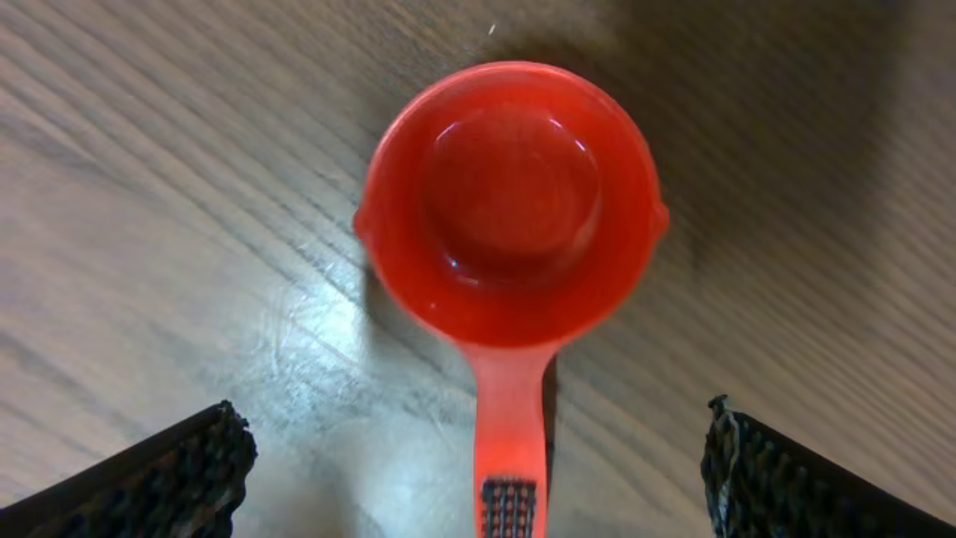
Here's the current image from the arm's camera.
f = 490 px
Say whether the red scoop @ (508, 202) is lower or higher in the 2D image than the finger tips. Higher.
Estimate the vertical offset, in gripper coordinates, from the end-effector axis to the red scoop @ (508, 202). 3.1 centimeters up.
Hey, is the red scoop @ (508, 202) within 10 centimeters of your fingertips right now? Yes.
